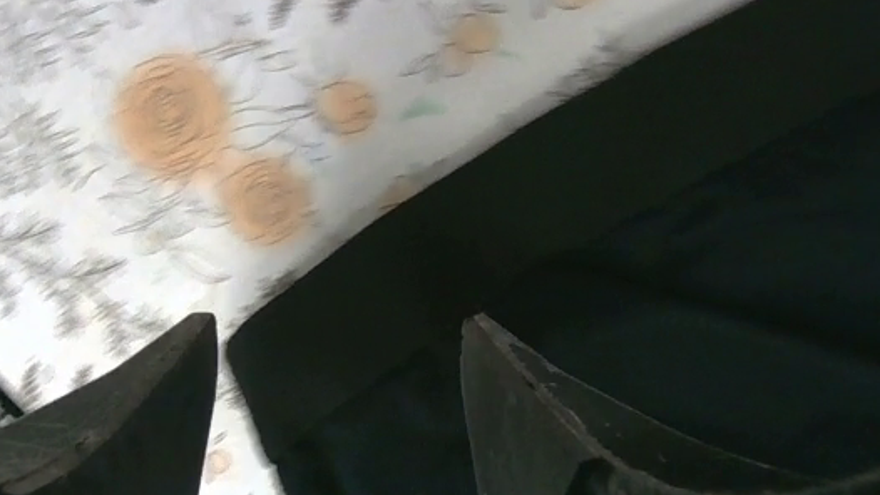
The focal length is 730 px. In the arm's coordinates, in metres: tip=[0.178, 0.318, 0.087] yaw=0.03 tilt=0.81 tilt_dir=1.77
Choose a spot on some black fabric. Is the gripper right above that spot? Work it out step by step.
Black fabric: pixel (828, 244)
Where the gripper would land: (385, 279)
Error right in the image: about 0.123 m
Error up in the image: about 0.012 m
Image right, in the arm's axes = (cos(yaw), sin(yaw)) = (cos(0.03), sin(0.03)) = (1.000, 0.030)
Image up, in the arm's axes = (-sin(yaw), cos(yaw)) = (-0.030, 1.000)
Move = error right * image right + error up * image up = 0.123 * (1.000, 0.030) + 0.012 * (-0.030, 1.000) = (0.123, 0.016) m
Target = tip + move = (0.178, 0.318) + (0.123, 0.016) = (0.301, 0.334) m
Length of the move = sqrt(0.123^2 + 0.016^2) = 0.124 m
Lined up (within 0.02 m)? 0.124 >= 0.02, so no
